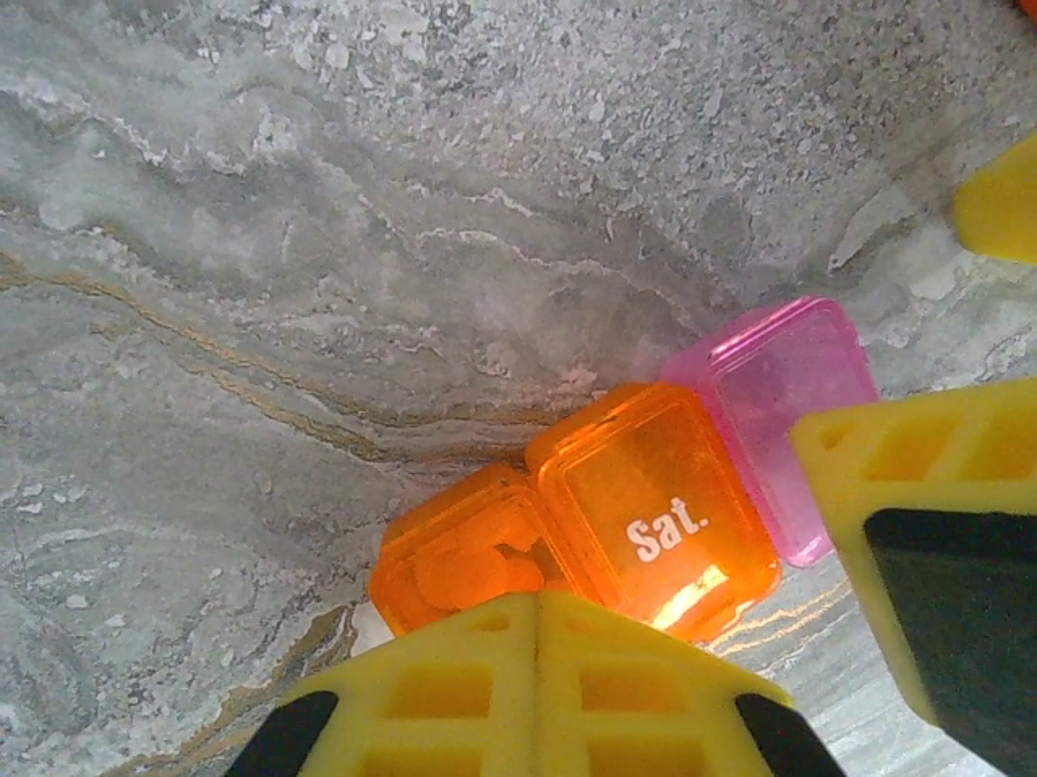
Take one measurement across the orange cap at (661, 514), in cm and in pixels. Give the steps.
True size ≈ 3.2 cm
Edge pixels: (561, 565), (736, 477)
Apparent size = sqrt((736 - 561)^2 + (565 - 477)^2) = 196 px
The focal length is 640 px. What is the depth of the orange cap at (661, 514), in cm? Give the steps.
Depth = focal length * true size / apparent size = 640 * 3.2 / 196 = 10.4 cm
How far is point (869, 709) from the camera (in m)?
0.135
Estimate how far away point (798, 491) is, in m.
0.102
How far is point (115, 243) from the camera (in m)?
0.102
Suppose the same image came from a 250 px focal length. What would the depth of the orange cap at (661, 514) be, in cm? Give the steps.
Depth = focal length * true size / apparent size = 250 * 3.2 / 196 = 4.1 cm
